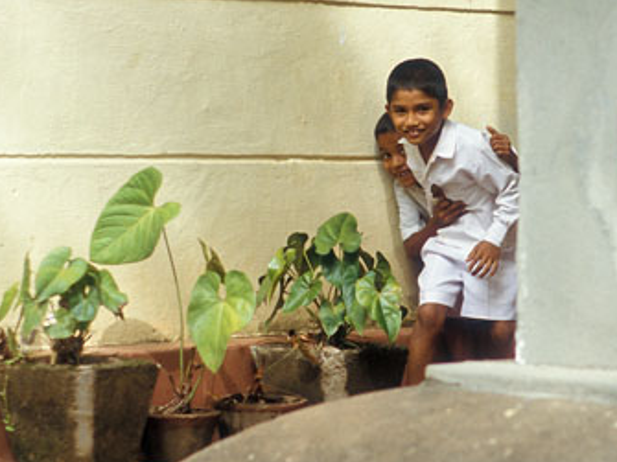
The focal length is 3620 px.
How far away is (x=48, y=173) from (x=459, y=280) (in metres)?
1.93

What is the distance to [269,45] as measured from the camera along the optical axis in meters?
14.3

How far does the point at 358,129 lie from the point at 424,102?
0.81 m

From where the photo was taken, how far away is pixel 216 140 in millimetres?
14091

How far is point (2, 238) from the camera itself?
13008mm

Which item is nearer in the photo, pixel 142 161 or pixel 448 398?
pixel 448 398

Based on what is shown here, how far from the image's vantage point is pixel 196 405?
532 inches

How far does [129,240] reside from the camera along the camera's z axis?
12554 mm

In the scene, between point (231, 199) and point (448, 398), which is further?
point (231, 199)

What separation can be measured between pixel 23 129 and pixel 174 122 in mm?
918

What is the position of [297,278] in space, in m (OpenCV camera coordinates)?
(-0.04, 0.18, 13.76)

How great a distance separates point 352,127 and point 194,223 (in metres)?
1.11

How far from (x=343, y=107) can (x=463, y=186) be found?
713 mm

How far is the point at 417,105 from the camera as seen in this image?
14044 millimetres

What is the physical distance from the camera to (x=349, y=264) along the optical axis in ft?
45.2

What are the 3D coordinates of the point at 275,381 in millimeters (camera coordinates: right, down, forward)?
(-127, 580, 13919)

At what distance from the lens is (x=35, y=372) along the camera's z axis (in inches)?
482

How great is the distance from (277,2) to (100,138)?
1.23 m

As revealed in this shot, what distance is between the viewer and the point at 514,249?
14575 mm

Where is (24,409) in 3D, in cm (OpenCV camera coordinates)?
(-96, 60, 1229)

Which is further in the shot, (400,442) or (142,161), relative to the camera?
(142,161)
